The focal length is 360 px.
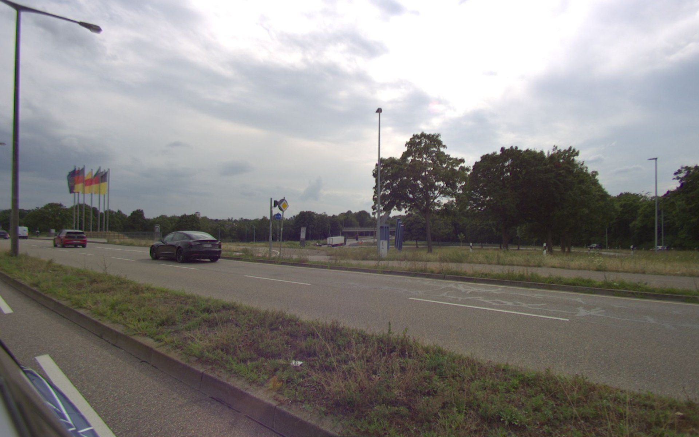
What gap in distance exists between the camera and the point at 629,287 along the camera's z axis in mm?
9076

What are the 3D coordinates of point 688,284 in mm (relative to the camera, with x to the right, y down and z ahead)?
(9216, 1743, 9728)

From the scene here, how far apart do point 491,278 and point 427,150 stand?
2166 cm

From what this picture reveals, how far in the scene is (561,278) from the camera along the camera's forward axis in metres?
10.1

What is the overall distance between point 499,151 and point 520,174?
171 inches

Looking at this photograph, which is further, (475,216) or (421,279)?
(475,216)

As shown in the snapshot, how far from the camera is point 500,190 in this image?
3482 cm

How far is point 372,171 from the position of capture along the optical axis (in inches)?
1305

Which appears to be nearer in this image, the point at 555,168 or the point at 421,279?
the point at 421,279

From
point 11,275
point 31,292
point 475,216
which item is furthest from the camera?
point 475,216

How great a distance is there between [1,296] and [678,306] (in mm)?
14214

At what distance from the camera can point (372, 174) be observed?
32.9 m

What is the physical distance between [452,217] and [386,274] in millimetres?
24027

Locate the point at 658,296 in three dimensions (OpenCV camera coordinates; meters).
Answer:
(7.39, 1.82, 8.52)

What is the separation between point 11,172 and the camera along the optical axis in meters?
13.9

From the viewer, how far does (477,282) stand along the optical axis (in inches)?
434

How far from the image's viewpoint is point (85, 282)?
8183 millimetres

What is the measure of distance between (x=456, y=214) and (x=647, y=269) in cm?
2195

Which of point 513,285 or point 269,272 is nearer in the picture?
point 513,285

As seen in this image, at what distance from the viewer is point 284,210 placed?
58.8 ft

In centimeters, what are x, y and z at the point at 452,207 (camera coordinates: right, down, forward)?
(1043, -89, 3507)

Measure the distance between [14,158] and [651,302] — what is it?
68.1 feet

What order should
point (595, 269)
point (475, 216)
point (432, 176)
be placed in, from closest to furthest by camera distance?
point (595, 269), point (432, 176), point (475, 216)
